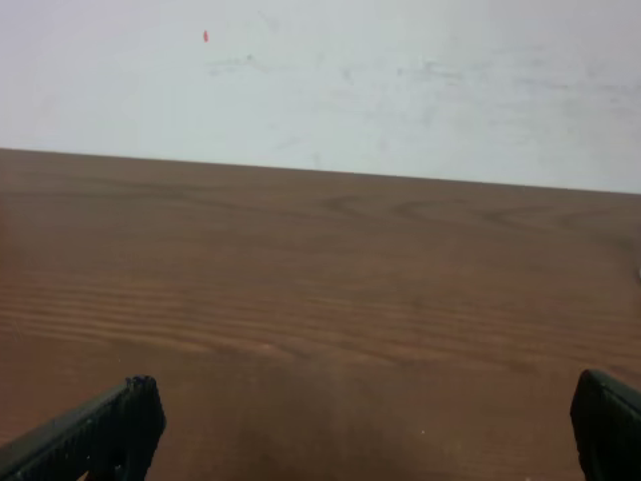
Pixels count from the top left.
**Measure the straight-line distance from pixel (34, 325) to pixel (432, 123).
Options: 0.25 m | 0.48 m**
0.48 m

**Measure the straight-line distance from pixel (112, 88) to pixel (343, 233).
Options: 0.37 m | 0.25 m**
0.37 m

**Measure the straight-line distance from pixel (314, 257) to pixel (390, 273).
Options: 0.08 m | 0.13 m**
0.08 m

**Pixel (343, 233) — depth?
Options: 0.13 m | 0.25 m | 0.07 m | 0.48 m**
0.48 m

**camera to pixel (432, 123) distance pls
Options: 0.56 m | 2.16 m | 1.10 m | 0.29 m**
0.56 m

